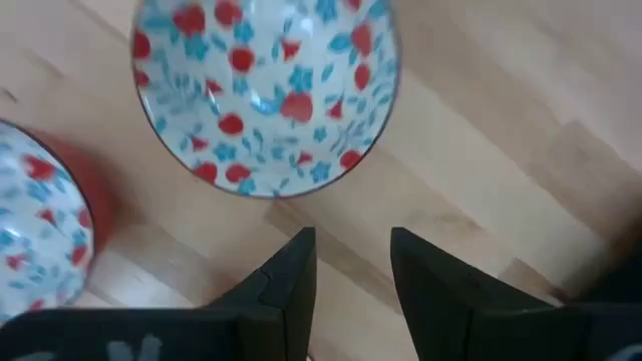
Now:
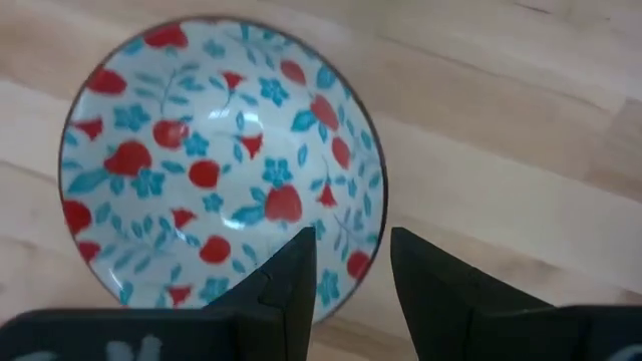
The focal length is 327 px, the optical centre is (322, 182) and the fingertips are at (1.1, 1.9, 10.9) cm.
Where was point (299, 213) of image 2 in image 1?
[308, 118]
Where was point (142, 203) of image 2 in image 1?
[187, 61]
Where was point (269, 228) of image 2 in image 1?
[280, 122]
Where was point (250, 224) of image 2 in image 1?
[265, 113]
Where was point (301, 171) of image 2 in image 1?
[321, 86]
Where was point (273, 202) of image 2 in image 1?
[289, 102]
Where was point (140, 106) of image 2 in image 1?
out of view
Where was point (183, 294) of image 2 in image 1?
[201, 144]
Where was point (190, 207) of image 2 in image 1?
[220, 82]
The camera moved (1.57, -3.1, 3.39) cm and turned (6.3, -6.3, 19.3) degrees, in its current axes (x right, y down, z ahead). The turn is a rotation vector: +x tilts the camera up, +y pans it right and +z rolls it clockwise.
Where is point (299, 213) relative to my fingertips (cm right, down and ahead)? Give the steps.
Match in image 1: (308, 118)
Lens distortion: small
With the camera's turn undone = (308, 118) rotated by (-6.3, 6.3, -19.3) degrees = (329, 156)
Shift in y = 156 - 213 = -57 px
Pixels from centre = 156 - 182 = -26 px
Depth = (focal length · move down - pixels from centre · move ahead) / shift = (327 · (-3.1) - (-26) · 3.39) / (-57) = (-1013.7 - (-88.14)) / (-57) = -925.56 / (-57) = 16.2 cm
Right of the camera = (x - centre x) · depth / focal length = (299 - 322) · 16.2 / 327 = -1.1 cm
Down from the camera = (y - centre y) · depth / focal length = (213 - 182) · 16.2 / 327 = 1.5 cm
Offset = (right, down, depth) - fingertips = (-1.1, 1.5, 16.2) - (1.1, 1.9, 10.9) = (-2.2, -0.4, 5.3) cm
Between the fingers? no
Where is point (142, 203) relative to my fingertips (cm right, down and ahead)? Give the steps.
Match in image 1: (187, 61)
Lens distortion: small
With the camera's turn undone = (187, 61) rotated by (-6.3, 6.3, -19.3) degrees = (206, 146)
Shift in x = 206 - 142 = 64 px
Pixels from centre = 206 - 322 = -116 px
Depth = (focal length · move right - pixels from centre · move ahead) / shift = (327 · 1.57 - (-116) · 3.39) / 64 = (513.39 - (-393.24)) / 64 = 906.63 / 64 = 14.2 cm
Right of the camera = (x - centre x) · depth / focal length = (142 - 322) · 14.2 / 327 = -7.8 cm
Down from the camera = (y - centre y) · depth / focal length = (203 - 182) · 14.2 / 327 = 0.9 cm
Offset = (right, down, depth) - fingertips = (-7.8, 0.9, 14.2) - (1.1, 1.9, 10.9) = (-8.9, -1.0, 3.3) cm
Between the fingers? no
